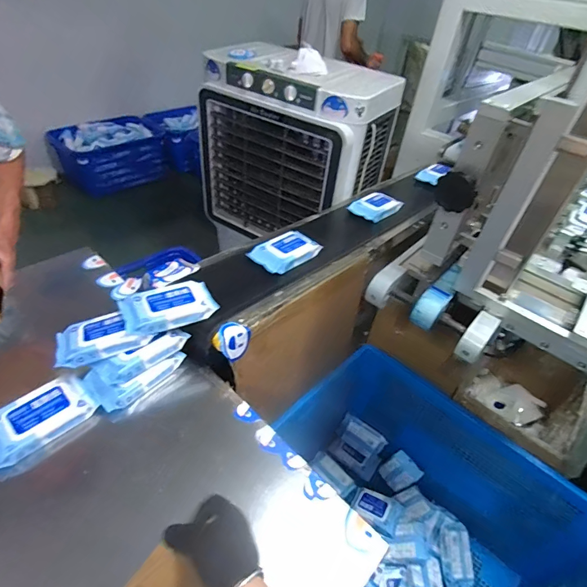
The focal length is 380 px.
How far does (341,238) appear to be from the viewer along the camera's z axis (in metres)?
1.25

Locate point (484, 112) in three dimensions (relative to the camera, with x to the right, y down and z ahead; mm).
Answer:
(308, -291, 610)

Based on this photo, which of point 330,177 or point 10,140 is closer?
point 10,140

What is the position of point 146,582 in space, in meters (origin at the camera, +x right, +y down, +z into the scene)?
(-0.156, 0.308, 0.404)

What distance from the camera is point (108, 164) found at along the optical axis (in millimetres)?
2491

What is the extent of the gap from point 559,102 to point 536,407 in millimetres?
1318

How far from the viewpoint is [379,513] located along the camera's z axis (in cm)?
123.6

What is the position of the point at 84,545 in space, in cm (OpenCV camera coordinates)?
(-32.5, 39.2, 59.0)

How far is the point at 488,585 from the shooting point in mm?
1138

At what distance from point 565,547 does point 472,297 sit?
0.76 metres

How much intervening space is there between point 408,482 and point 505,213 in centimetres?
99.9

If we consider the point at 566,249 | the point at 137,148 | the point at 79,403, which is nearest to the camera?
the point at 79,403

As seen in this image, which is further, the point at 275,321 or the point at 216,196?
the point at 216,196

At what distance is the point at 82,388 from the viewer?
75.4 cm

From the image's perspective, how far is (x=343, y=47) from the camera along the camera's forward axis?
1.96 m

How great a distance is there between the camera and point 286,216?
1.51 metres

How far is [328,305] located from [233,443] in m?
0.48

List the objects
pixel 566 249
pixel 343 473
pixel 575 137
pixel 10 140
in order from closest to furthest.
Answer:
pixel 575 137 → pixel 10 140 → pixel 566 249 → pixel 343 473

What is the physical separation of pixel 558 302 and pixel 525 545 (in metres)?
0.75

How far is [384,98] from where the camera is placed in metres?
1.18

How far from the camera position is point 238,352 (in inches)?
32.04

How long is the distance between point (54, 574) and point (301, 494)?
1.268ft

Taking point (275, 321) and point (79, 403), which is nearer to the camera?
point (79, 403)
